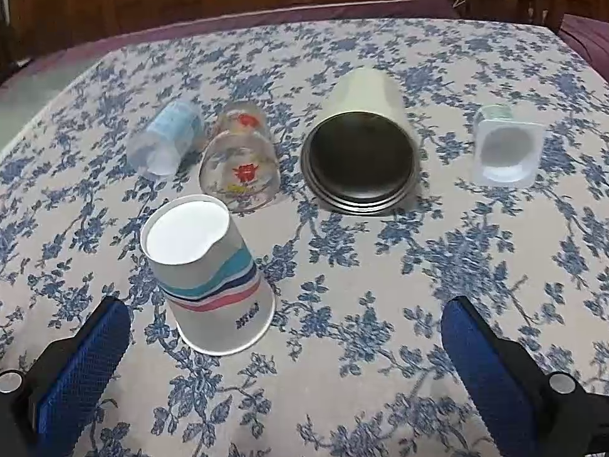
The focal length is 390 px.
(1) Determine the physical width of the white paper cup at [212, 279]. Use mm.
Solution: 55 mm
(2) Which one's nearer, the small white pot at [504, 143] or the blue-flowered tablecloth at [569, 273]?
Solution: the blue-flowered tablecloth
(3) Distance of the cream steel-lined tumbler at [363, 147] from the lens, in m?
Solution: 0.311 m
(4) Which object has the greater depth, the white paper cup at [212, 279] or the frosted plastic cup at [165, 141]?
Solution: the frosted plastic cup
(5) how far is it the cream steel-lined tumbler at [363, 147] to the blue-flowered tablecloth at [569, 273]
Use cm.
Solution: 19.6 cm
